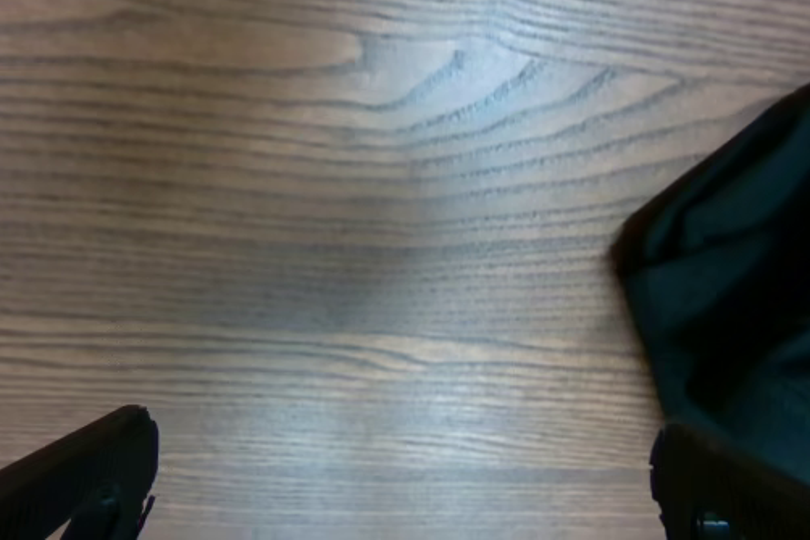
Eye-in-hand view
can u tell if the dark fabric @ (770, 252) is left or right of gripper To reach the dark fabric @ (770, 252), the hand has to go right.
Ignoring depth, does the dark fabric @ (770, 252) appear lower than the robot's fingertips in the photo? No.
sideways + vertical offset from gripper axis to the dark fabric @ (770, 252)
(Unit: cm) Aligning the claw with the dark fabric @ (770, 252) in gripper coordinates takes 15.9 cm right and 2.8 cm down.
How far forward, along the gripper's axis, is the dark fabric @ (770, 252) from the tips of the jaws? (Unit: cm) The along-axis distance from the fingertips to the dark fabric @ (770, 252) works out to 13.3 cm.
